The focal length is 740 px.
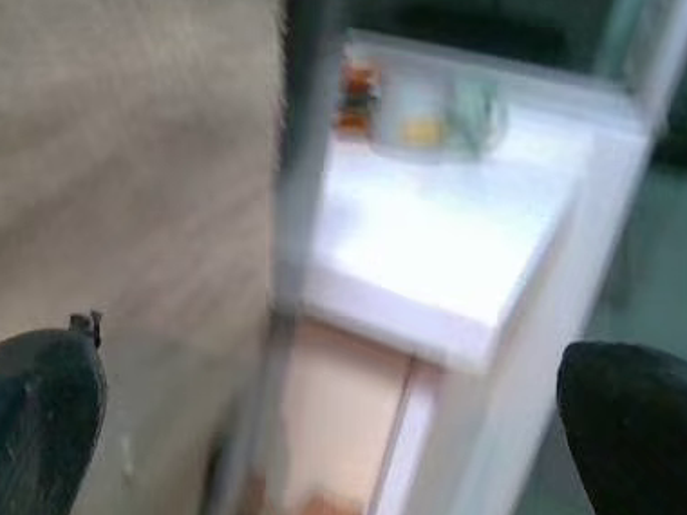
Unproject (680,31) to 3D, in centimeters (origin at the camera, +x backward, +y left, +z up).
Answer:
(-90.0, -38.8, 26.1)

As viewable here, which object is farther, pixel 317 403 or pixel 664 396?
pixel 317 403

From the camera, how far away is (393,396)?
17.76 inches

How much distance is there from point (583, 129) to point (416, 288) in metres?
0.549

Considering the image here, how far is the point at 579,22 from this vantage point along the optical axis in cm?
98.1

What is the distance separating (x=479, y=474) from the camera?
96.1 cm

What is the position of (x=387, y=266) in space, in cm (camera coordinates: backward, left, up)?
(-43.6, -2.5, -0.6)

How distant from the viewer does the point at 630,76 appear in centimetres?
93.6

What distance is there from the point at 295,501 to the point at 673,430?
447mm

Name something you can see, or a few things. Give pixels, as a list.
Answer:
- white counter (429,241)

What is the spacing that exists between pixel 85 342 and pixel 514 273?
404 mm

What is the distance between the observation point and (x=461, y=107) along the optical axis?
31.37 inches

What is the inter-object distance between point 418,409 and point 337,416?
54mm

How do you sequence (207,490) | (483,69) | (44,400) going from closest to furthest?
1. (44,400)
2. (207,490)
3. (483,69)

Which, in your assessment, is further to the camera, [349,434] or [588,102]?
[588,102]

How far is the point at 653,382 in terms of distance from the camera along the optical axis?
8.4 cm

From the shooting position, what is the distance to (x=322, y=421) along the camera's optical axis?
474 mm

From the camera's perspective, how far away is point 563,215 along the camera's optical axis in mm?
691
